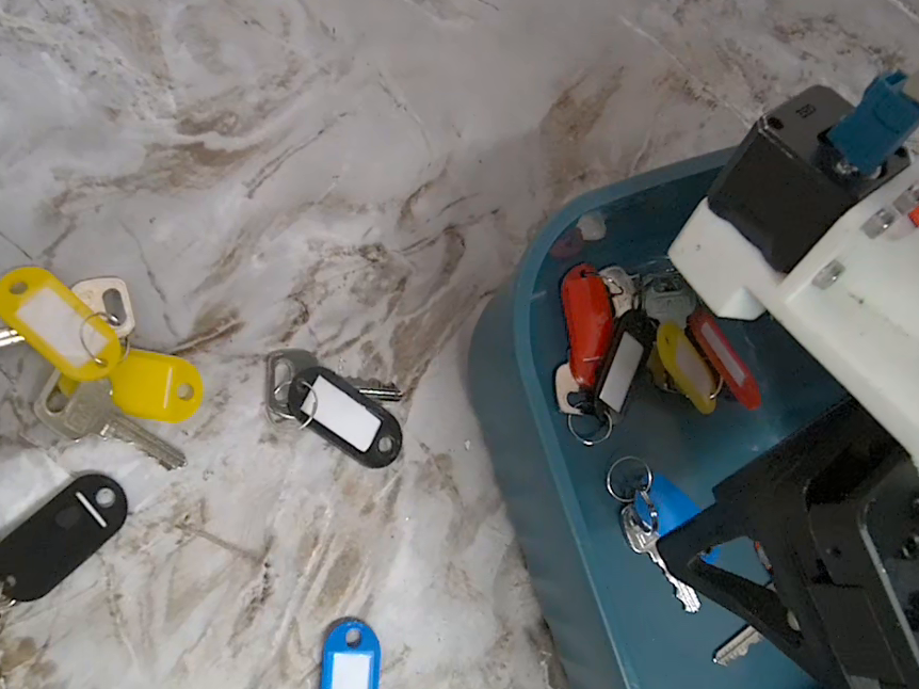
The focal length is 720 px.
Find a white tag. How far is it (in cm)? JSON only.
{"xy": [326, 403], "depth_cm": 26.9}
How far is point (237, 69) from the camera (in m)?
0.28
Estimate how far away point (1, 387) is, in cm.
24.3
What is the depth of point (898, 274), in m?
0.17
